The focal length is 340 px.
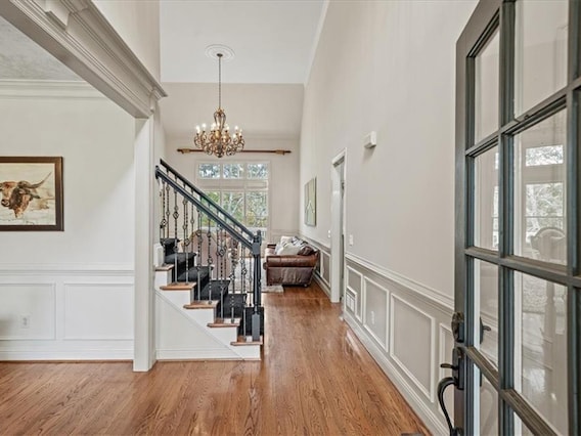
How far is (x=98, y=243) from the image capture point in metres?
3.18

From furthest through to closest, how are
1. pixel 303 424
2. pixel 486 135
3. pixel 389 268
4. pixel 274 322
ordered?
pixel 274 322 → pixel 389 268 → pixel 303 424 → pixel 486 135

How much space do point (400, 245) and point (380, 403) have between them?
3.84 ft

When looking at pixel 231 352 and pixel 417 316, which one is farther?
pixel 231 352

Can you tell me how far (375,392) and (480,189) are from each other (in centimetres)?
217

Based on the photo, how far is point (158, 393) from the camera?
8.47 ft

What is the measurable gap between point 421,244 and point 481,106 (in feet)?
4.53

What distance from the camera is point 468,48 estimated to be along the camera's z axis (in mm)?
1050

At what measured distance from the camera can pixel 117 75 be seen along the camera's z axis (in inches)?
93.2

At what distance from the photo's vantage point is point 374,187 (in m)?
3.27

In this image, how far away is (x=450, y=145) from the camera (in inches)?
76.3

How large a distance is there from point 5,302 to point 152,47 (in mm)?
2760

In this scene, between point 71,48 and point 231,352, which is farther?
point 231,352

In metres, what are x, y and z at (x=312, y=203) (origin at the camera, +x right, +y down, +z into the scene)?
(0.46, -0.32, 7.23)

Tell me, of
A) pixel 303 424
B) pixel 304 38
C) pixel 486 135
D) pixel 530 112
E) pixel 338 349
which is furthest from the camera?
pixel 304 38

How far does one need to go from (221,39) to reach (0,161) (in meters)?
4.57

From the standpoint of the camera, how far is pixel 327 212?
5.72 m

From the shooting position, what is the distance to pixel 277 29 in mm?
6069

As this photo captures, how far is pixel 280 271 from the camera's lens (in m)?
6.23

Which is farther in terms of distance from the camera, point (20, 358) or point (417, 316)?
point (20, 358)

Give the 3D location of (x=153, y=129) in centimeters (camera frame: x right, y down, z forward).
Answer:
(-127, -82, 309)

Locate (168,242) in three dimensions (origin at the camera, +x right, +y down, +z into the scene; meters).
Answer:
(-1.35, 0.26, 3.66)

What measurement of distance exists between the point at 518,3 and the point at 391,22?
2.35 metres
